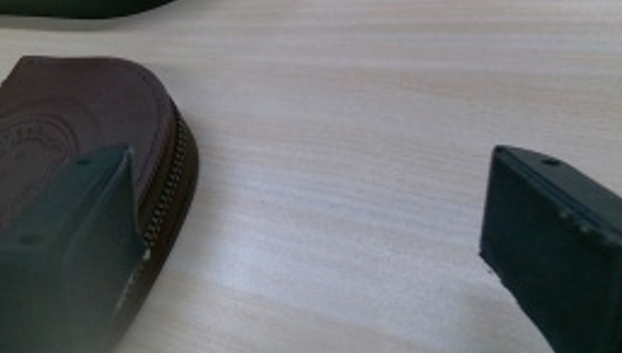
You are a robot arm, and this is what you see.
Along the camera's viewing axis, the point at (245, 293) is 155 millimeters out.
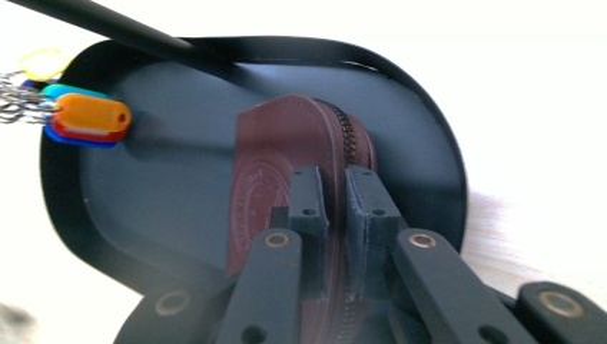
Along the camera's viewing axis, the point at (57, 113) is 191 millimeters out.
